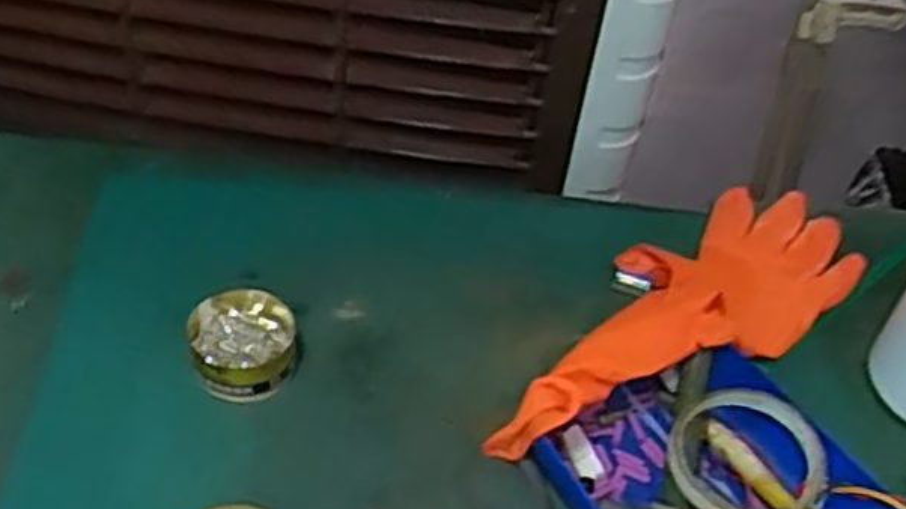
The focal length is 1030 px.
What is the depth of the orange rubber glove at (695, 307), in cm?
67.3
